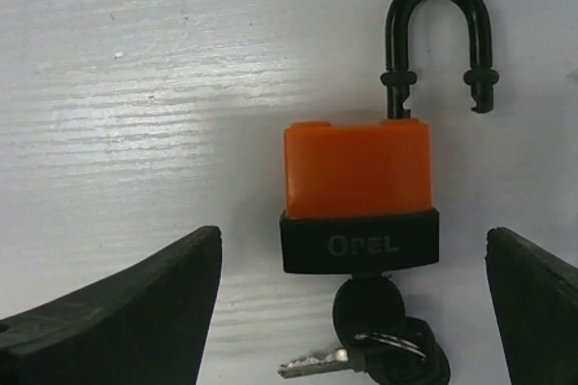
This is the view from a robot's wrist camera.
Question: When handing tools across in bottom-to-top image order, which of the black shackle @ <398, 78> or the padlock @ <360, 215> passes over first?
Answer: The padlock.

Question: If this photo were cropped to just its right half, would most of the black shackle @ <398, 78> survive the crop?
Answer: Yes.

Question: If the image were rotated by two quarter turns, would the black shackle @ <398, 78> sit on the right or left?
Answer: Left.

